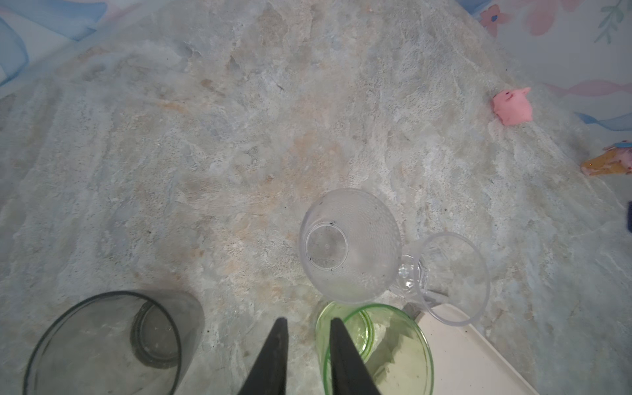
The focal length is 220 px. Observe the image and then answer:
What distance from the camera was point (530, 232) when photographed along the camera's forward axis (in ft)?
0.903

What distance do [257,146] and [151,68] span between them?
0.140 meters

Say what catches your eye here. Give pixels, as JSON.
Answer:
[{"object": "grey glass", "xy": [113, 342]}, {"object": "green glass", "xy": [392, 348]}]

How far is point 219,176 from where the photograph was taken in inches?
8.98

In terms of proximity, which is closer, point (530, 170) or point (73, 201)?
point (73, 201)

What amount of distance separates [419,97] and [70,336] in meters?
0.382

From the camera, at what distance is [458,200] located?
26.8cm

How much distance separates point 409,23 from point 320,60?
152 millimetres

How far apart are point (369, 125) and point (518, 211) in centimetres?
21.4

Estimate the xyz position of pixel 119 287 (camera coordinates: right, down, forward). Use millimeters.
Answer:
(-168, 70, 194)

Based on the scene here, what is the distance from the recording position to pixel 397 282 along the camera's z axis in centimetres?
22.9

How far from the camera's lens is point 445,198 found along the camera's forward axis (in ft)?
0.872

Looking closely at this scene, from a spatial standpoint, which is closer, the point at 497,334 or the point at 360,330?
the point at 360,330

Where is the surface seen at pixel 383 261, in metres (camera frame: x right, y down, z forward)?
(0.051, 0.040, 0.157)

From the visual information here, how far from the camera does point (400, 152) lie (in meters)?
0.269

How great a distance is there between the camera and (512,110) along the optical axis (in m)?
0.286

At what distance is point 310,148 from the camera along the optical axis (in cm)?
25.1

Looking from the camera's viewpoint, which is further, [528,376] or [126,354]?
[528,376]
